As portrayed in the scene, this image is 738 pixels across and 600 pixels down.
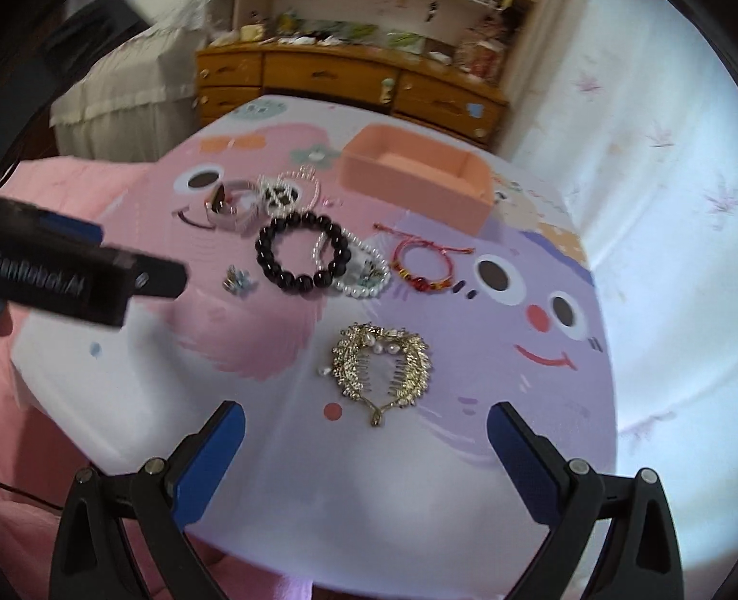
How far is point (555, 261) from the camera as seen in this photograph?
0.336 metres

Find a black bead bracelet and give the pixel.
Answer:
(302, 251)

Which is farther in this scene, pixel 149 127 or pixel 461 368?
pixel 149 127

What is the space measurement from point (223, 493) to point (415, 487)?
0.127 meters

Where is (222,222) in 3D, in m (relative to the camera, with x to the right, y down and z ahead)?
(-0.140, -0.077, 0.252)

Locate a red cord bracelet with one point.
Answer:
(420, 262)

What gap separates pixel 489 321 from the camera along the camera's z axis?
254 millimetres

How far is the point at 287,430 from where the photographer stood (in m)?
0.173

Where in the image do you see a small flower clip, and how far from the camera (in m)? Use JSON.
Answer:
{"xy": [238, 279], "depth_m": 0.226}

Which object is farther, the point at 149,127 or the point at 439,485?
the point at 149,127

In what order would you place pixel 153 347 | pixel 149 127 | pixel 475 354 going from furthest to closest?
pixel 149 127 → pixel 475 354 → pixel 153 347

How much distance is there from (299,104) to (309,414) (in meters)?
0.559

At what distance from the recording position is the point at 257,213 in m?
0.270

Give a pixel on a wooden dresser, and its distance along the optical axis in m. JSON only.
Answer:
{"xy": [346, 85], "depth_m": 0.779}

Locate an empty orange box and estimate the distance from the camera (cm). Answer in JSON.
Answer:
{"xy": [416, 178], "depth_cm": 28.7}

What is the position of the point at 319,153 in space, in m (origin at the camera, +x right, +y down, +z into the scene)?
(-0.067, -0.202, 0.365)

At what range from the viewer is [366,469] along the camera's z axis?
16.8 centimetres

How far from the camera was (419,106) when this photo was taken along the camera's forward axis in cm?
78.4

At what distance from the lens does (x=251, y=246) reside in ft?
0.829

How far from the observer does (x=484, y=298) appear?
26.9 centimetres

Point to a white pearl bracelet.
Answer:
(365, 276)

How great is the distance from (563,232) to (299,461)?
18.75 inches

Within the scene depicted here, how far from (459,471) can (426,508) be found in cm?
3.6
